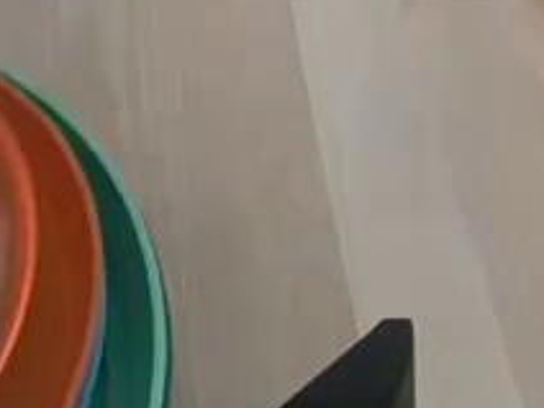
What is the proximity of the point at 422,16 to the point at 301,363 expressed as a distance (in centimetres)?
16.5

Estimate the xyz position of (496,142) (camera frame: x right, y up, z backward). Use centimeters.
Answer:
(8.6, 2.4, -30.9)

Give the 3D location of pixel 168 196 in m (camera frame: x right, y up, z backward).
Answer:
(-0.034, 0.003, -0.299)

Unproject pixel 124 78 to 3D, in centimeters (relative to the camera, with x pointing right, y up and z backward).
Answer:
(-5.4, 4.8, -33.1)

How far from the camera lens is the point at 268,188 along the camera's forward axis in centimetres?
30.0

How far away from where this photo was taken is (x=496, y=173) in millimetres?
300

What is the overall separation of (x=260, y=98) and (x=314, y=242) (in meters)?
0.068

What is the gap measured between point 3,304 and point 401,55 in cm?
18.5

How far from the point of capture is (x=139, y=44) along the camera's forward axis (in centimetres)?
34.2

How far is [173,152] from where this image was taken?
0.310 meters

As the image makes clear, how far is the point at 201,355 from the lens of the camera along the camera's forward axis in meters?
0.264

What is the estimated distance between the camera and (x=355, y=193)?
29.7cm

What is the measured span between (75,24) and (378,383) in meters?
0.294

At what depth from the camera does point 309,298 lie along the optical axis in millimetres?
274

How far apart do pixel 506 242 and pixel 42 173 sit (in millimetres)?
151

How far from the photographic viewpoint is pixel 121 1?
0.356 meters

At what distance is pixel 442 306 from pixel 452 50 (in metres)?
0.120

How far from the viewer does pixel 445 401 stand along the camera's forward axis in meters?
0.251
